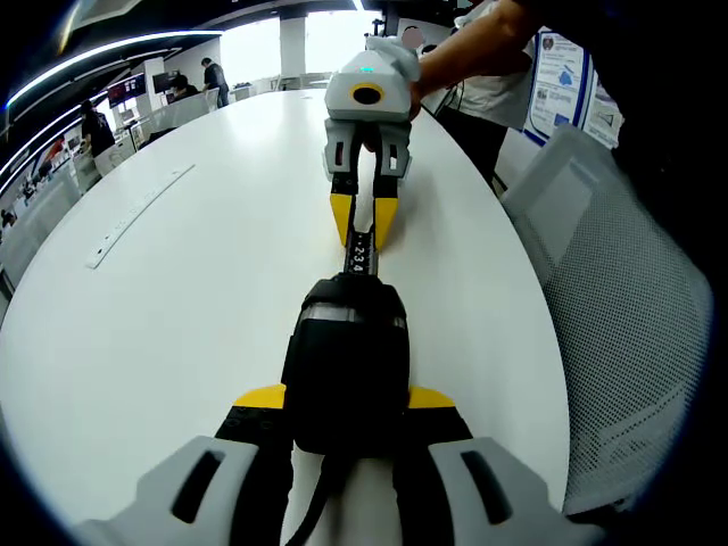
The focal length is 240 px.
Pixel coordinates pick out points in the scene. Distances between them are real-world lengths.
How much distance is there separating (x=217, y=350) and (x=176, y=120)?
1889mm

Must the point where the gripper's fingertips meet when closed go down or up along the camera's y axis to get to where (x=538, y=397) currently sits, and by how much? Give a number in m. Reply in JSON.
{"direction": "down", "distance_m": 0.043}

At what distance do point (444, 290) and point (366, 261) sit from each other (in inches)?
2.89

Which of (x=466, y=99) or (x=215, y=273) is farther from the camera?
(x=466, y=99)

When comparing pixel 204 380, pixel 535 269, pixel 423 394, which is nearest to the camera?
pixel 423 394

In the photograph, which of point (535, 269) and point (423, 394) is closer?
point (423, 394)

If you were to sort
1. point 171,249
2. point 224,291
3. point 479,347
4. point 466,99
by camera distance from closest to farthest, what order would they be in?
point 479,347 → point 224,291 → point 171,249 → point 466,99

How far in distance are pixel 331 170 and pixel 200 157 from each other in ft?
1.330

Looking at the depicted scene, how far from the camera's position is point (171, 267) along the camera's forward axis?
0.198 meters

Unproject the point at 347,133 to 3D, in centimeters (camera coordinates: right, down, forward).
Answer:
(-0.7, -13.5, 20.2)

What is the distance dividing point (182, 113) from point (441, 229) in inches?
75.54

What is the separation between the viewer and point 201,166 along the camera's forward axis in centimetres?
36.7

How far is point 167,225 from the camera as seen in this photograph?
244mm

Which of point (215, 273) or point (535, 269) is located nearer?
point (215, 273)

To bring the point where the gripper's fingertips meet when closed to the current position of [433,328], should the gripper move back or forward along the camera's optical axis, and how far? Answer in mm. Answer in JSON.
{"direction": "forward", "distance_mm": 60}

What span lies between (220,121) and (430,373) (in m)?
1.022

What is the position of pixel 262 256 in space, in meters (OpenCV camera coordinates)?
(-0.087, -0.016, 0.214)

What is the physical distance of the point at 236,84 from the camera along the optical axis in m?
3.637

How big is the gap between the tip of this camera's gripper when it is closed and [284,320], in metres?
0.084

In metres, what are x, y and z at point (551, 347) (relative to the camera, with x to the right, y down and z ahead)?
(0.186, 0.070, 0.162)

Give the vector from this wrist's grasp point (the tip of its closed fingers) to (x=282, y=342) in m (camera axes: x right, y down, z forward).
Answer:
(-0.055, -0.009, 0.045)

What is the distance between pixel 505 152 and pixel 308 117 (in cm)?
237.5

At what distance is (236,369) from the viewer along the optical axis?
14.4 cm

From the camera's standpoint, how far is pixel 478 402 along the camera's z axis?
0.136m

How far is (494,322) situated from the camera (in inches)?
7.09

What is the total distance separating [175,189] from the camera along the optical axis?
0.310 m

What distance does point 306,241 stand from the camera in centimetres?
23.1
